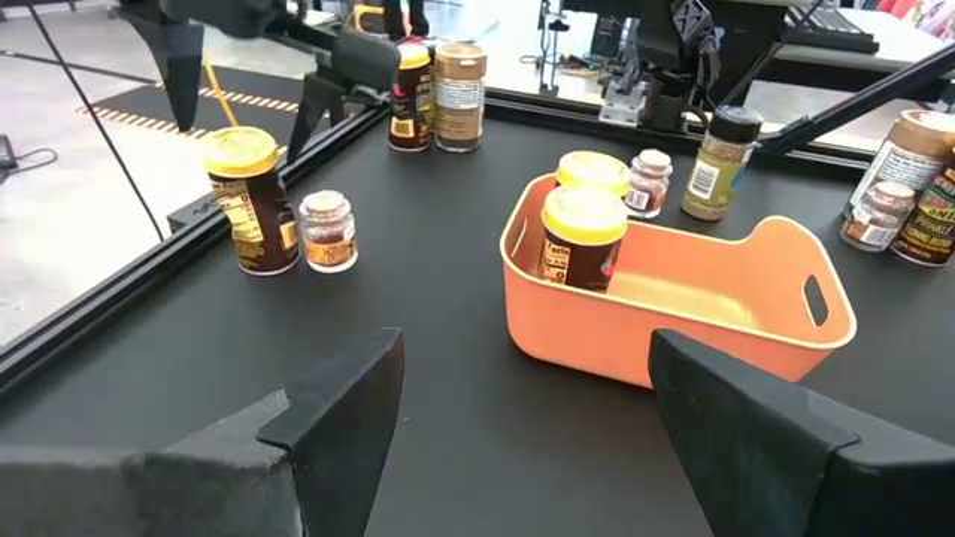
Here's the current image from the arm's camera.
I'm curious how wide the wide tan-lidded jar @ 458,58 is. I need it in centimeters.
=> 5.5 cm
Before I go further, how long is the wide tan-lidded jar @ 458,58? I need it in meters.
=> 0.118 m
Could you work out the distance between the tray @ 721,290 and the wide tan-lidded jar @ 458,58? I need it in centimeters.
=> 35.5 cm
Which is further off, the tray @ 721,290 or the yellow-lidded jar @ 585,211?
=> the tray
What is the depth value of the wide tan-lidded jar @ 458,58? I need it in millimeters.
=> 522 mm
